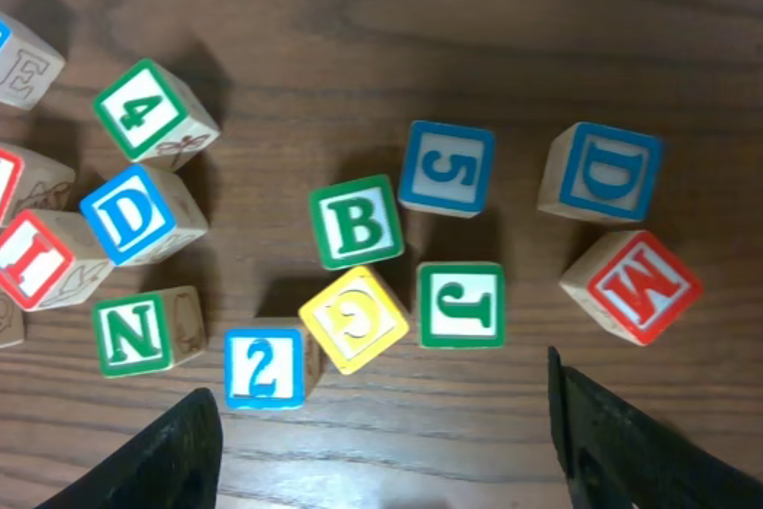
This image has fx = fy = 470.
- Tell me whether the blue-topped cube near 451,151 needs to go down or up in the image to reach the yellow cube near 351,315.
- down
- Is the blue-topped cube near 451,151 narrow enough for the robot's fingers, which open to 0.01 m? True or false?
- false
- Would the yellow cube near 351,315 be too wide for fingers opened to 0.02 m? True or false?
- true
